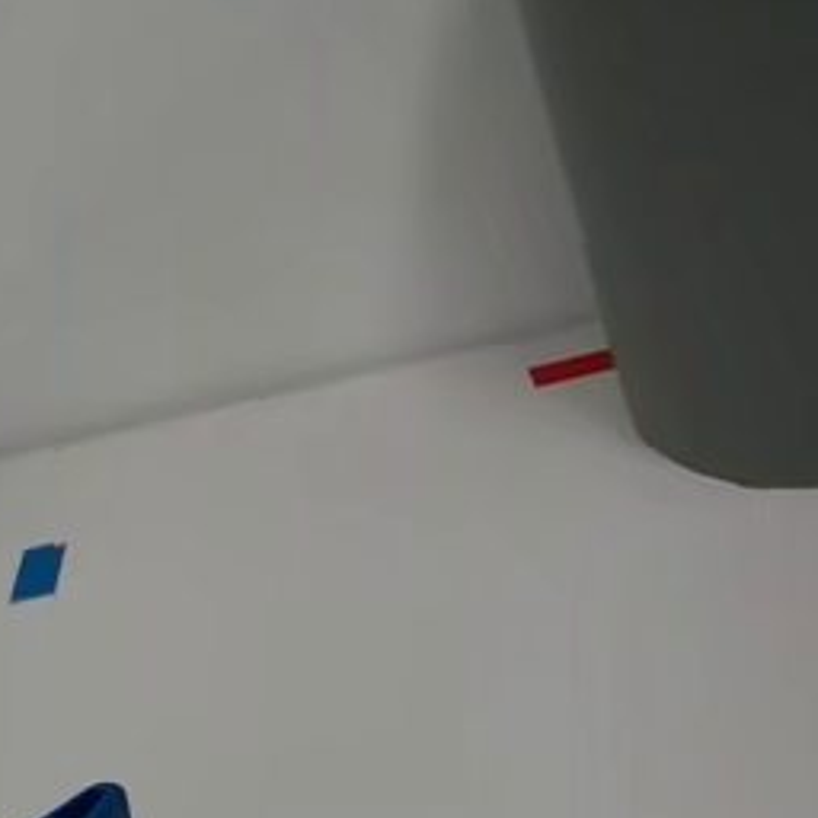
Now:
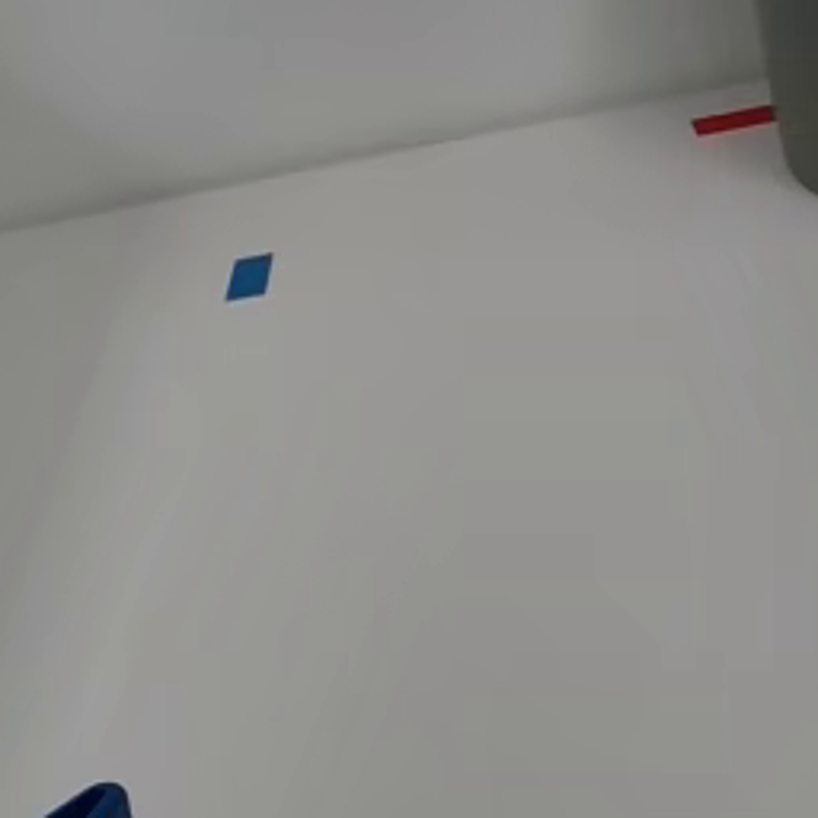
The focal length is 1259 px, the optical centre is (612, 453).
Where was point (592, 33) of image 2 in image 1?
[418, 283]
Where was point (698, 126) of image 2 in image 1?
[534, 374]
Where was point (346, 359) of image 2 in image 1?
[147, 676]
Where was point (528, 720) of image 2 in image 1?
out of view
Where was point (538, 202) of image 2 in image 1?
[365, 471]
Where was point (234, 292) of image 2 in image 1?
[21, 592]
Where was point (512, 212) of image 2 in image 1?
[337, 484]
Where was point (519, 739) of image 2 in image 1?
out of view
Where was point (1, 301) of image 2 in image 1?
out of view
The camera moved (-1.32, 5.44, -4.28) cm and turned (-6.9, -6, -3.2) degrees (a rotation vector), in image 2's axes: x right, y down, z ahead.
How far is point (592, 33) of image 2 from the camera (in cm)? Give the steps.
Same point in image 1: (418, 283)
Lens distortion: small
With the camera's turn undone = (418, 283) rotated by (6.9, 6, 3.2) degrees = (563, 121)
Shift in y = 121 - 33 = 88 px
Pixels from centre = 121 - 453 = -332 px
Depth = (focal length · move down - pixels from centre · move ahead) / shift = (1259 · 5.44 - (-332) · (-4.28)) / 88 = (6848.96 - 1420.96) / 88 = 5428 / 88 = 61.7 cm
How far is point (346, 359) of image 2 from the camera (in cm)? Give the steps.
Same point in image 1: (147, 676)
Lens distortion: small
With the camera's turn undone = (147, 676) rotated by (6.9, 6, 3.2) degrees = (290, 496)
Shift in y = 496 - 359 = 137 px
Pixels from centre = 496 - 453 = 43 px
Depth = (focal length · move down - pixels from centre · move ahead) / shift = (1259 · 5.44 - 43 · (-4.28)) / 137 = (6848.96 - (-184.04)) / 137 = 7033 / 137 = 51.3 cm
